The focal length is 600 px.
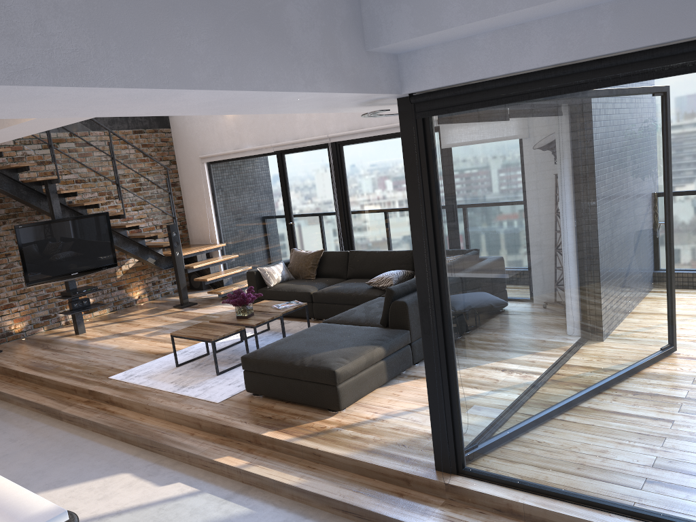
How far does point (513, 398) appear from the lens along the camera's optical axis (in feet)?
10.0

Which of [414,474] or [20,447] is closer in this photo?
[414,474]

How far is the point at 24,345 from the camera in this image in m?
7.60

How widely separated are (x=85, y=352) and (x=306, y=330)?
10.3 feet

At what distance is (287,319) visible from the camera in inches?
286

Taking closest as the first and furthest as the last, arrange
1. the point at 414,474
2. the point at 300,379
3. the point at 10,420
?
1. the point at 414,474
2. the point at 300,379
3. the point at 10,420

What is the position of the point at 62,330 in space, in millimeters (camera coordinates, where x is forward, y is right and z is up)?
(8194, -3877, -821)

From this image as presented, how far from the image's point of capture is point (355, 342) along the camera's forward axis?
4.72 meters

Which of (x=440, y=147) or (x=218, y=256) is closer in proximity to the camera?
(x=440, y=147)

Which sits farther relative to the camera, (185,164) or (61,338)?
(185,164)

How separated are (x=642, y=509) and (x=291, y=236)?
21.5 feet

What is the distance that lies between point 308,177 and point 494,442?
577cm

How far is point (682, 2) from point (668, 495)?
205 cm

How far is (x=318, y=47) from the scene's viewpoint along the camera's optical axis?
2.41 m

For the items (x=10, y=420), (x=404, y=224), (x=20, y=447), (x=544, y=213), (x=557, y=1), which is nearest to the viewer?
(x=557, y=1)

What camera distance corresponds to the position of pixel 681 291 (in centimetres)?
248

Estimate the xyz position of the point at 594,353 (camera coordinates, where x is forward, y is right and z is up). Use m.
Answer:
(2.75, 1.13, -0.38)

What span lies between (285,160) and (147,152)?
2478 mm

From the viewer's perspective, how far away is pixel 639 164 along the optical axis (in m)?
2.48

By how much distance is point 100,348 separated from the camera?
23.0 feet

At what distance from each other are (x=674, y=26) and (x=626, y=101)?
35 centimetres

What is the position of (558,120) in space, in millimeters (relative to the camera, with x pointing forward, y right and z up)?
(2634, 919, 654)

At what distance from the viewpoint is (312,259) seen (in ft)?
25.2
